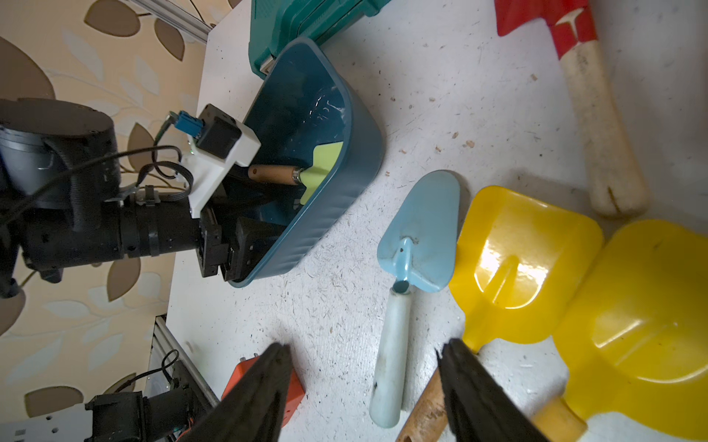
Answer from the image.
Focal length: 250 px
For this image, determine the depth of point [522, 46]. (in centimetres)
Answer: The camera is 17.5 cm from point [522, 46].
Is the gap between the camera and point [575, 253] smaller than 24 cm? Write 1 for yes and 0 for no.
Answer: 1
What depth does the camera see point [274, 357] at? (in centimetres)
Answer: I'd estimate 8.4 cm.
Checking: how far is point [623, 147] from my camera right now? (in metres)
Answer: About 0.123 m.
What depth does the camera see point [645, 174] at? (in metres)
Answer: Depth: 0.132 m.
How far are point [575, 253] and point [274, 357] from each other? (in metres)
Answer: I get 0.156 m.
